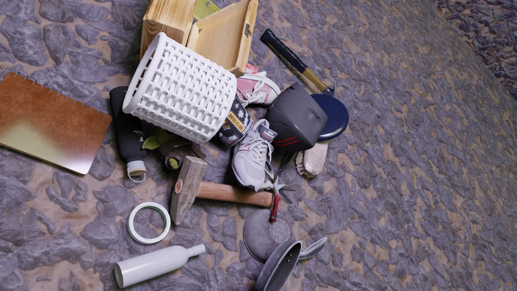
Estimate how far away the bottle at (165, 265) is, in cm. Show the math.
Edges: (115, 276), (205, 247)
True size parallel to the image plane ≈ 20.5 cm
Size in the image = sqrt((205 - 115)^2 + (276 - 247)^2) = 95 px
Focal length ≈ 370 px
Distance = focal length * true size / size in the image = 370 * 20.5 / 95 = 79.8 cm
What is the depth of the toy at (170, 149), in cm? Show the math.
Edges: (144, 129), (206, 157)
True size parallel to the image plane ≈ 16.7 cm
Size in the image = sqrt((206 - 144)^2 + (157 - 129)^2) = 68 px
Distance = focal length * true size / size in the image = 370 * 16.7 / 68 = 90.9 cm
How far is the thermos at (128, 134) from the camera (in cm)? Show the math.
Edges: (121, 86), (137, 182)
True size parallel to the image plane ≈ 23.0 cm
Size in the image = sqrt((137 - 121)^2 + (182 - 86)^2) = 97 px
Distance = focal length * true size / size in the image = 370 * 23.0 / 97 = 87.7 cm
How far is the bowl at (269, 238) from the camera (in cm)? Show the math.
Edges: (247, 249), (284, 216)
True size parallel to the image plane ≈ 13.2 cm
Size in the image = sqrt((284 - 247)^2 + (249 - 216)^2) = 50 px
Distance = focal length * true size / size in the image = 370 * 13.2 / 50 = 97.7 cm
